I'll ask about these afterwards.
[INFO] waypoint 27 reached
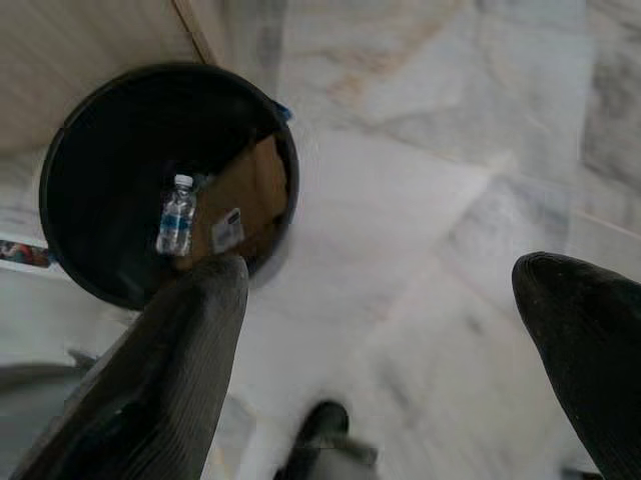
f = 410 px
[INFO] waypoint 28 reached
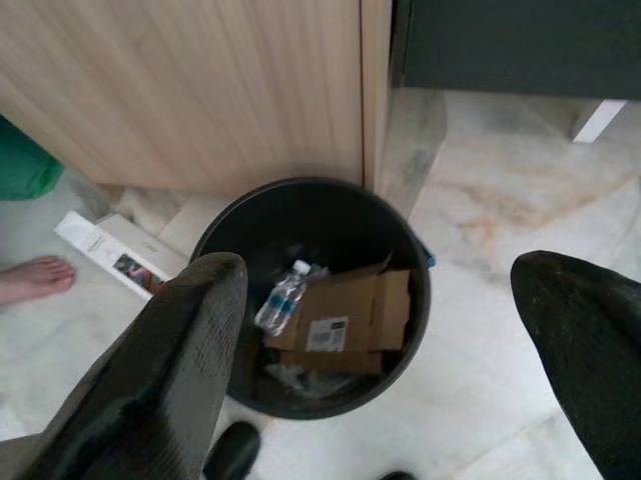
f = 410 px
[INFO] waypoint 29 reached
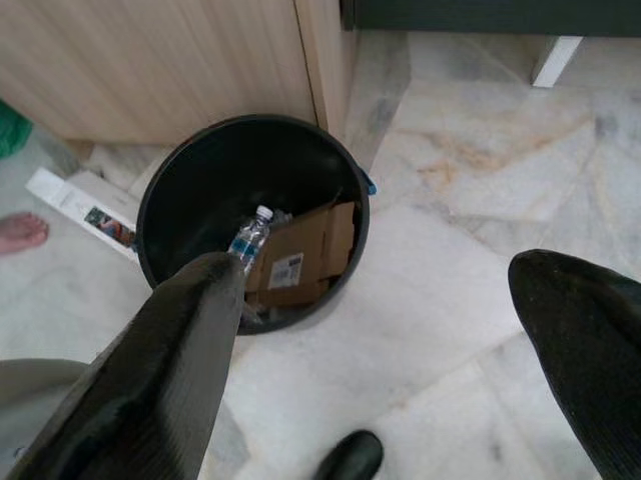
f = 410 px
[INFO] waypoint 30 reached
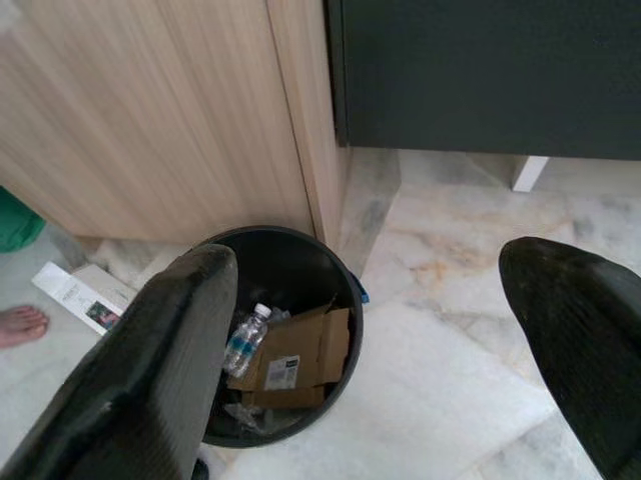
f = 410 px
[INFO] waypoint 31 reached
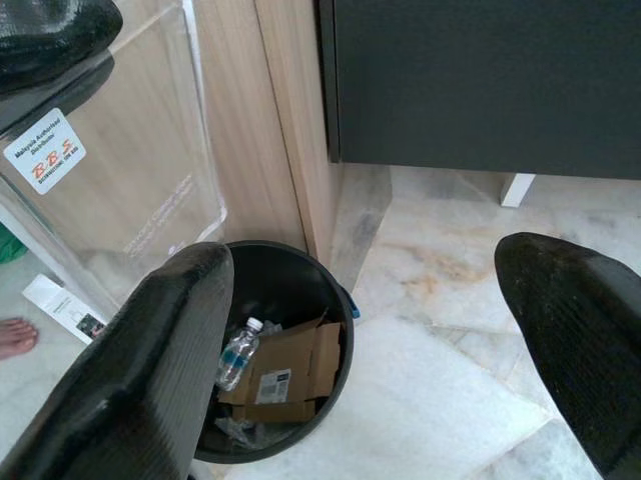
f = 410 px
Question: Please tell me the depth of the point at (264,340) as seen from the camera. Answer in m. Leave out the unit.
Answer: 0.731

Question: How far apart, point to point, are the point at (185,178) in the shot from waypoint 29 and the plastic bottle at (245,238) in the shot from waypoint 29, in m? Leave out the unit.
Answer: 0.176

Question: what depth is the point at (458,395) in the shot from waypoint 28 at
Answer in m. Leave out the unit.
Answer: 0.647

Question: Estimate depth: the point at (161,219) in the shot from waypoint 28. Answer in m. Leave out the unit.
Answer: 0.840

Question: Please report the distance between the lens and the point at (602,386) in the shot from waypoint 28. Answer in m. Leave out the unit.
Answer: 0.070

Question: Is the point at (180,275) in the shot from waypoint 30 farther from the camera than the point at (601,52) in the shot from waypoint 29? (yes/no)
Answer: no

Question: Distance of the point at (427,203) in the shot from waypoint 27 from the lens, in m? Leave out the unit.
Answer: 0.703

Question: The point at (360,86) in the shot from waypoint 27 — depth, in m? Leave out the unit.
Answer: 0.755

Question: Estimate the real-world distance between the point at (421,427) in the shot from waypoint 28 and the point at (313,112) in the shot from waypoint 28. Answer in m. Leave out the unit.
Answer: 0.503

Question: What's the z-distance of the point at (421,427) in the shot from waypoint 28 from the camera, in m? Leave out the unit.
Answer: 0.635

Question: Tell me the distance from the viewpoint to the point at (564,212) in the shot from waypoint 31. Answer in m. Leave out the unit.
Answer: 0.885

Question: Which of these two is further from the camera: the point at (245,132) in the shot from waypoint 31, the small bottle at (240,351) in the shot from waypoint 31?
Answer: small bottle at (240,351) in the shot from waypoint 31

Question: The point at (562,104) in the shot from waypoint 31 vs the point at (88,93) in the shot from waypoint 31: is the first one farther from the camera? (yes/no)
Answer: yes

